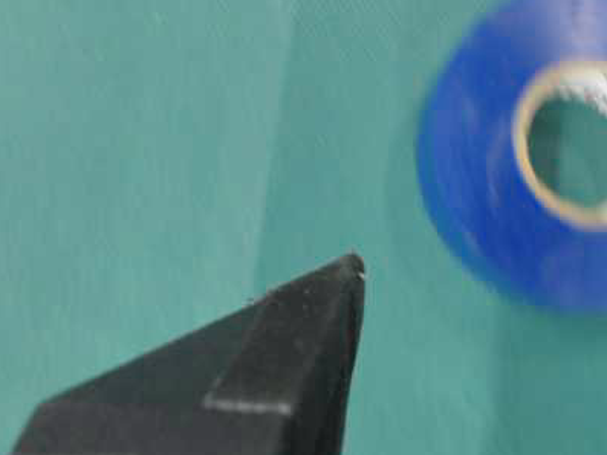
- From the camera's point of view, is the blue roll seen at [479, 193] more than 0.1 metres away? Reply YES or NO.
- YES
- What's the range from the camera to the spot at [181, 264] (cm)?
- Roughly 22.9 centimetres from the viewpoint.
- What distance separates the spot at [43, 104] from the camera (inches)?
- Close to 9.1 inches.
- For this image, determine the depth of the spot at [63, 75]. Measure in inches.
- I'd say 9.2 inches.
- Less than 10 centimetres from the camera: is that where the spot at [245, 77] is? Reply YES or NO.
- NO
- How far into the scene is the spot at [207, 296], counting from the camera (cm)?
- I'd estimate 22.9 centimetres.
